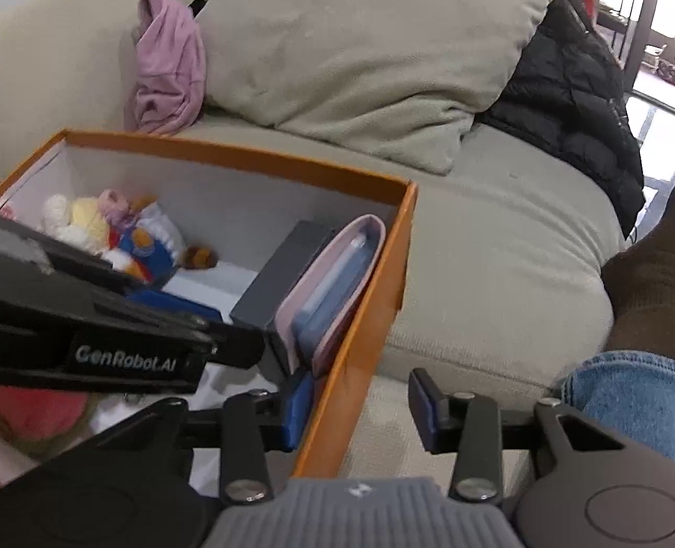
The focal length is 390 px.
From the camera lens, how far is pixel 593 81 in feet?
1.342

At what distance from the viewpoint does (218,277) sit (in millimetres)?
300

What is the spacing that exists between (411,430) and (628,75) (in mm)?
2427

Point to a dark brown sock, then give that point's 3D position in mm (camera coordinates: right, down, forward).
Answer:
[668, 265], at (313, -11, 275)

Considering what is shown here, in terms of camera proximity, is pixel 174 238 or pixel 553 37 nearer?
pixel 174 238

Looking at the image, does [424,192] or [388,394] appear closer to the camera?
[388,394]

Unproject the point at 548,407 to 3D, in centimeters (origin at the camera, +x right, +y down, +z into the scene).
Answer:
(5.1, 3.2, 8.2)

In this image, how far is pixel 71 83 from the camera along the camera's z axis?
0.377 metres

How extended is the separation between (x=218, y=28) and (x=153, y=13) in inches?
3.88

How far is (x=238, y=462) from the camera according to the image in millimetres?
65

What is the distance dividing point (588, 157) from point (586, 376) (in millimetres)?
320

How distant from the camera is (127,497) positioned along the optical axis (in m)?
0.050

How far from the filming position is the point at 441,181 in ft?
1.215

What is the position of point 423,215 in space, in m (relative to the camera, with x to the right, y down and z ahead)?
(0.077, -0.052, 0.343)

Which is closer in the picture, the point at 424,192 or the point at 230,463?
the point at 230,463

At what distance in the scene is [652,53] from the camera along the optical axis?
2007 millimetres

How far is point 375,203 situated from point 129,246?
0.170 meters

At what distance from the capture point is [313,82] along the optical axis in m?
0.389
